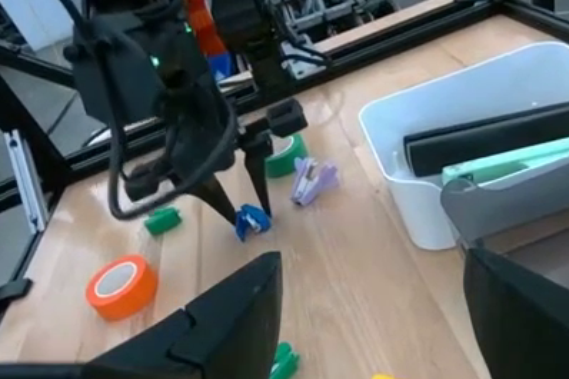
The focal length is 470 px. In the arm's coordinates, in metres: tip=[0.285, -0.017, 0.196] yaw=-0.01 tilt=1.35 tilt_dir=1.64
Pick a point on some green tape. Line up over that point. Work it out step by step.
Green tape: at (288, 153)
Spot straight below the gripper: below the picture
Error right in the picture: about -0.112 m
Error up in the picture: about 0.376 m
Picture right, in the arm's axes = (cos(yaw), sin(yaw)) = (cos(-0.01), sin(-0.01)) = (1.000, -0.010)
Picture up, in the arm's axes = (-sin(yaw), cos(yaw)) = (0.010, 1.000)
Move = error right * picture right + error up * picture up = -0.112 * (1.000, -0.010) + 0.376 * (0.010, 1.000) = (-0.108, 0.377) m
Target = tip + move = (0.285, -0.017) + (-0.108, 0.377) = (0.177, 0.360) m
Length of the move = sqrt((-0.108)^2 + 0.377^2) = 0.392 m
Lined up before the move (within 0.02 m)? 0.392 >= 0.02, so no
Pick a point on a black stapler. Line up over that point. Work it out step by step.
Black stapler: at (489, 136)
Spot straight below the gripper: below the picture
Error right in the picture: about 0.086 m
Error up in the picture: about 0.275 m
Picture right, in the arm's axes = (cos(yaw), sin(yaw)) = (cos(-0.01), sin(-0.01)) = (1.000, -0.010)
Picture up, in the arm's axes = (-sin(yaw), cos(yaw)) = (0.010, 1.000)
Move = error right * picture right + error up * picture up = 0.086 * (1.000, -0.010) + 0.275 * (0.010, 1.000) = (0.089, 0.274) m
Target = tip + move = (0.285, -0.017) + (0.089, 0.274) = (0.374, 0.257) m
Length of the move = sqrt(0.089^2 + 0.274^2) = 0.288 m
Lined up before the move (within 0.02 m)? 0.288 >= 0.02, so no
